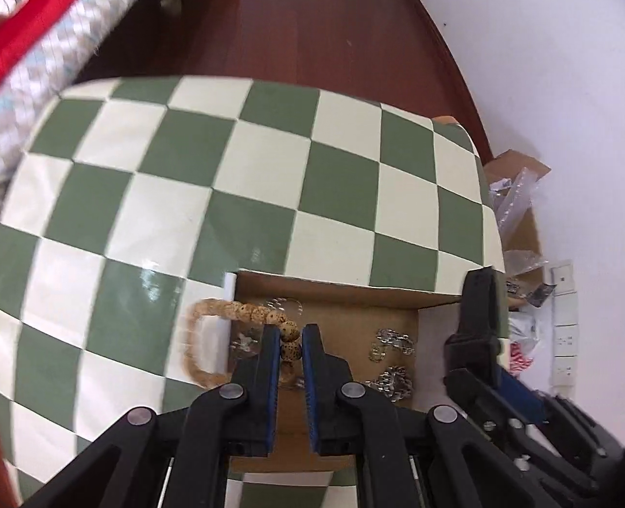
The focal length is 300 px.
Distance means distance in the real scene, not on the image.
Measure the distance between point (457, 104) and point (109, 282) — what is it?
4.464 ft

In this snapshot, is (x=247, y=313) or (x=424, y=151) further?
(x=424, y=151)

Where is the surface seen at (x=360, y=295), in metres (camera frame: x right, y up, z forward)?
(0.034, -0.029, 0.205)

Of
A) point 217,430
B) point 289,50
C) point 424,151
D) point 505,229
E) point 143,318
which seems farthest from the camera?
point 289,50

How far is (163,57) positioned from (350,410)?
3.532ft

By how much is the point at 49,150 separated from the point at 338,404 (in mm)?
327

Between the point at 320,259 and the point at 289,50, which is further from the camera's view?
the point at 289,50

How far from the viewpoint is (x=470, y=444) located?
5.5 cm

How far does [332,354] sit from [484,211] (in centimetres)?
25.4

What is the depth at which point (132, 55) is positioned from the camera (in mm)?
705

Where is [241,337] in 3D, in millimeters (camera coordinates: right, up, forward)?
(-52, -63, 212)

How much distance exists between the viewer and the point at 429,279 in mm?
275

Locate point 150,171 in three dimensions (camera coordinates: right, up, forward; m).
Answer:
(-0.139, 0.072, 0.224)

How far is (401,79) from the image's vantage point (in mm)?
998

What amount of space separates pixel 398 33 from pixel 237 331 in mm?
1519

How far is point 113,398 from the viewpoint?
0.173m

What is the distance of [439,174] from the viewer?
1.031 ft

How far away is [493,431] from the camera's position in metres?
0.103

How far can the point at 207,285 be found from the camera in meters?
0.217

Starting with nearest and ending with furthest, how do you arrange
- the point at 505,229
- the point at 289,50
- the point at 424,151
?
the point at 424,151 < the point at 505,229 < the point at 289,50

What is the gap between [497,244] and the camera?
319 millimetres

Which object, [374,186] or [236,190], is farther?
[374,186]

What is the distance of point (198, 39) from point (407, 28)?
3.471 feet
